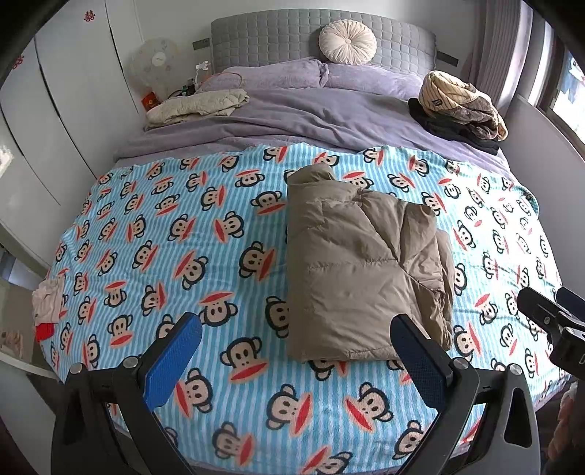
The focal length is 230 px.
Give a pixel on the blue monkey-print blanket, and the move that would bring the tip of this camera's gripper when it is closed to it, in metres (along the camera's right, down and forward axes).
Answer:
(183,256), offset (-0.249, -0.013, 0.335)

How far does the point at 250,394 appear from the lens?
0.31 m

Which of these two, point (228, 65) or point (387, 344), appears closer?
point (387, 344)

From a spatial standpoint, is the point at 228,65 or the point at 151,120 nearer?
the point at 151,120

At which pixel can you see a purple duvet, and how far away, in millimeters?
(293, 121), 720 millimeters

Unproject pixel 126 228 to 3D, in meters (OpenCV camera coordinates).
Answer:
(-0.479, -0.052, 0.516)

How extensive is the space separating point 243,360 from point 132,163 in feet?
2.83

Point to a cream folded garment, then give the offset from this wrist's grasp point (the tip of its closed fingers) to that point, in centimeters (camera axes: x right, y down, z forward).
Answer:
(197, 106), offset (-40.7, -62.8, 63.0)

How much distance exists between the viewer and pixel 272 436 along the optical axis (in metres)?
0.26

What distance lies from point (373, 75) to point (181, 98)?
107.6 centimetres

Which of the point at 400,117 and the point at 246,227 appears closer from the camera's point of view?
the point at 246,227

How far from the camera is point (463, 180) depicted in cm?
57.5

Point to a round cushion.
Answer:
(347, 42)

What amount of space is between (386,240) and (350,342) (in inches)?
6.56

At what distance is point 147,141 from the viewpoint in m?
0.73

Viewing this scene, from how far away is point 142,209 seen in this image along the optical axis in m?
0.55

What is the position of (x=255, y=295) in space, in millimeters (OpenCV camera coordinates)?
(-73, 92, 417)

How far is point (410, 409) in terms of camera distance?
0.895 ft

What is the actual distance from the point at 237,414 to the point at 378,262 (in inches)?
13.12

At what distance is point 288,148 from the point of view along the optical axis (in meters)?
0.62

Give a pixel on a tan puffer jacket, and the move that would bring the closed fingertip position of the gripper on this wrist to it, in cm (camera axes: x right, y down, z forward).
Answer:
[362, 263], offset (10.2, -0.9, 19.5)

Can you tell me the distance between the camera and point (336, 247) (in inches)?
13.45
